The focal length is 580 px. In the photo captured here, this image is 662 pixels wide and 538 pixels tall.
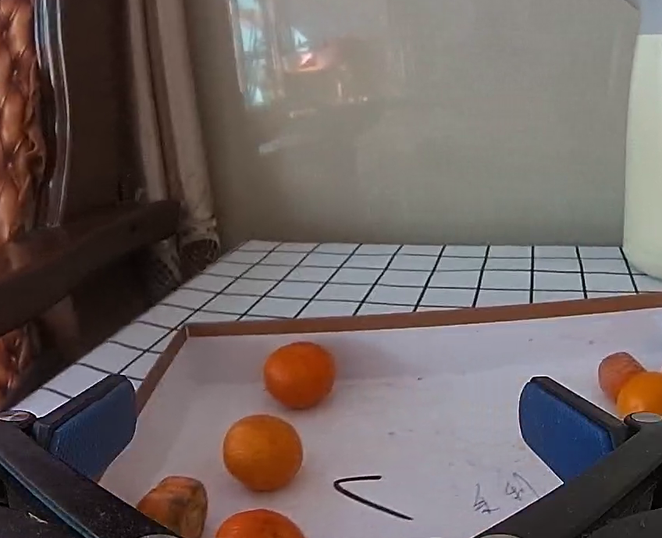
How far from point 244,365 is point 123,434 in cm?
25.4

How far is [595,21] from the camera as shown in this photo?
1.734 ft

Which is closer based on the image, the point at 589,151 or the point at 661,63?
the point at 661,63

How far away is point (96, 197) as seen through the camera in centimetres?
61.7

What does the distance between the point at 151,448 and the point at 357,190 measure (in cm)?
45.0

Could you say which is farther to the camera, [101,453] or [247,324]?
[247,324]

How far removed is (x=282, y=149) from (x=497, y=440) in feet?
1.603

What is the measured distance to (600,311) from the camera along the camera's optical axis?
351 mm

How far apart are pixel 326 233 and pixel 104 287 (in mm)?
273

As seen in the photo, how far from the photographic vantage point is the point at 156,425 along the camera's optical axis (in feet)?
1.011

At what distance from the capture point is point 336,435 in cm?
32.3

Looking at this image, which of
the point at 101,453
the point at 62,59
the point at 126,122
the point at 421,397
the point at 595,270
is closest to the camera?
the point at 101,453

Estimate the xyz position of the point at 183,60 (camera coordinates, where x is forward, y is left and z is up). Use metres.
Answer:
(0.664, 0.181, 0.252)

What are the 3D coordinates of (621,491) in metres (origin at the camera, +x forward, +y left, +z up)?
(0.071, -0.041, -0.032)

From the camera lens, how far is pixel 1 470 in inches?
3.03

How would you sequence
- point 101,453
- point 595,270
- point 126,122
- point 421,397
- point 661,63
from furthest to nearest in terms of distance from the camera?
point 126,122 > point 595,270 > point 661,63 > point 421,397 > point 101,453

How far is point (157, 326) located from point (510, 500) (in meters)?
0.337

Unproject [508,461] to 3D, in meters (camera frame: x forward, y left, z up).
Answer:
(0.284, -0.092, -0.101)

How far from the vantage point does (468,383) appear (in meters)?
0.355

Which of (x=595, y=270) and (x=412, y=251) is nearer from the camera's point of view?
(x=595, y=270)

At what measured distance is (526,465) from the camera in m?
0.278

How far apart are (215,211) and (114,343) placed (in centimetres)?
32.9

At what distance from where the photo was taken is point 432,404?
0.341 meters
